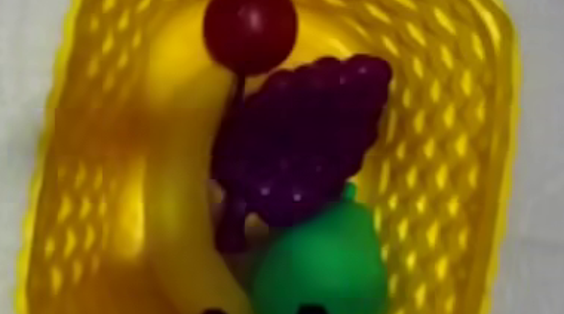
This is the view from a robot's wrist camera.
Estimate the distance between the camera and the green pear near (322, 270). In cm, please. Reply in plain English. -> Approximately 25.3 cm.
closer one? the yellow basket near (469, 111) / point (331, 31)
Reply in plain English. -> Going with the yellow basket near (469, 111).
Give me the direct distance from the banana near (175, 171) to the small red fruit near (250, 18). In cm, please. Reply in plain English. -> Roughly 8.0 cm.
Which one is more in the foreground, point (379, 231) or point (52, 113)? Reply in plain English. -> Point (52, 113), it seems.
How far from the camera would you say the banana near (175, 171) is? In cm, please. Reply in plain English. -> 27.1 cm from the camera.
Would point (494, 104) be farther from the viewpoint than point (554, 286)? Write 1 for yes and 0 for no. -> 0
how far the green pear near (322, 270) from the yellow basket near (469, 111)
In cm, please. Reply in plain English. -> It comes to 9.8 cm.
